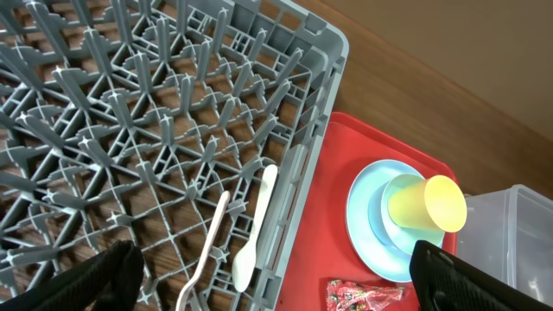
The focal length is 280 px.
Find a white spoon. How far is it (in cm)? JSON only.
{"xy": [244, 259], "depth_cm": 32.8}
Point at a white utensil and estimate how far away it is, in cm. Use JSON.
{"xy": [225, 197], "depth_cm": 33.4}
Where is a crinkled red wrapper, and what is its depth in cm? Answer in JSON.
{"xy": [350, 296], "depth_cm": 38.5}
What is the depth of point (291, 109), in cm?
43.6
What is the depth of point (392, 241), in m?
0.393
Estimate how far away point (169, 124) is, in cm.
30.1
